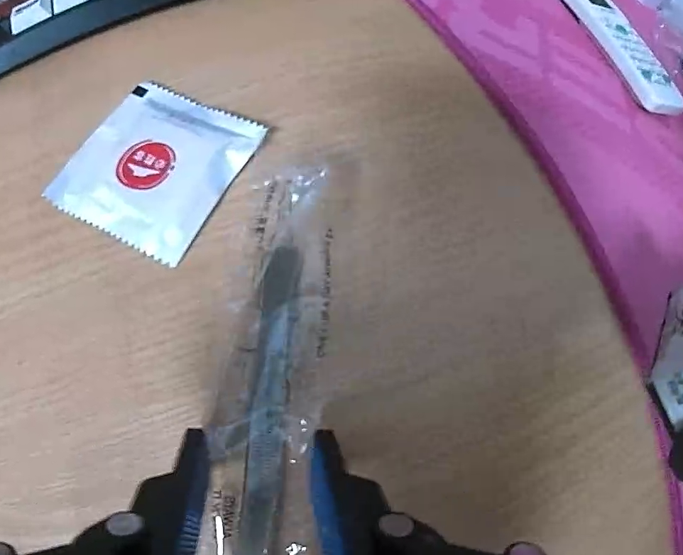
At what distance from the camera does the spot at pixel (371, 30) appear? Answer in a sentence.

The camera is 20.2 centimetres from the spot at pixel (371, 30).

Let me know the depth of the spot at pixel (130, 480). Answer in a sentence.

The depth is 12.2 centimetres.

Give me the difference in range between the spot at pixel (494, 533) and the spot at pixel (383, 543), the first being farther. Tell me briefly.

by 6.1 centimetres

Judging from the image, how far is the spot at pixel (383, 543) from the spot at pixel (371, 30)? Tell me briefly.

Roughly 22.1 centimetres in a straight line.

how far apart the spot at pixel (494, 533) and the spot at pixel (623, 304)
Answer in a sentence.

It's about 11.6 centimetres.

